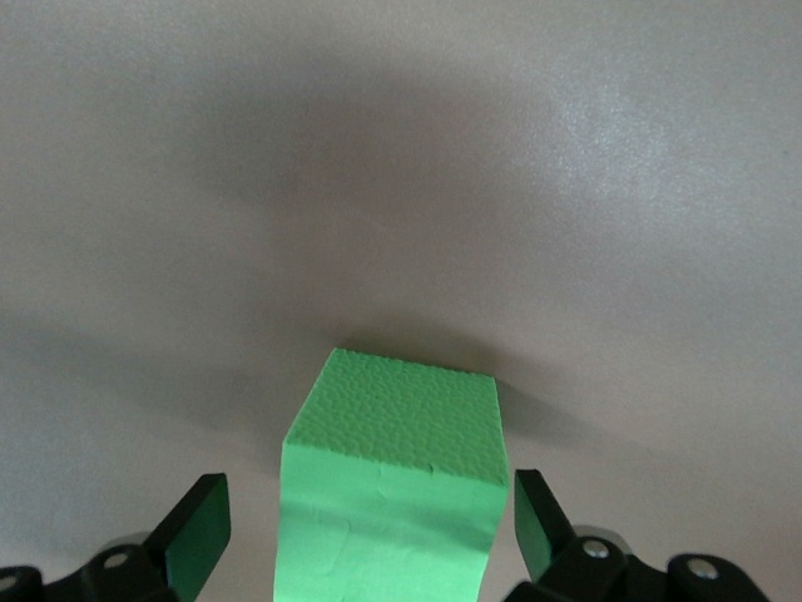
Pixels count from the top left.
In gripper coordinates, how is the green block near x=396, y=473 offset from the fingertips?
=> 0.9 cm to the right, 2.1 cm up and 3.9 cm back, gripper frame.
